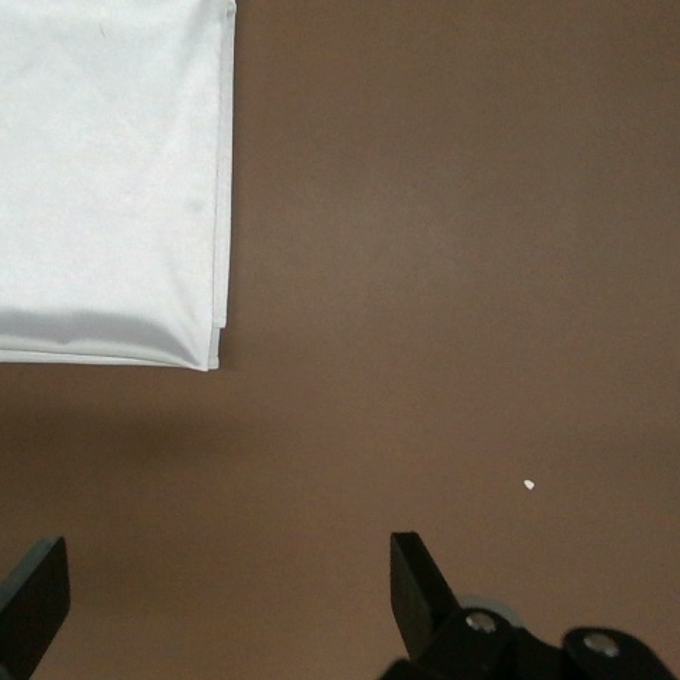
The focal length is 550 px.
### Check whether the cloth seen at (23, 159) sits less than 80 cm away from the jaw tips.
Yep

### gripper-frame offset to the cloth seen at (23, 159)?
20.3 cm left, 18.4 cm up, 34.7 cm forward

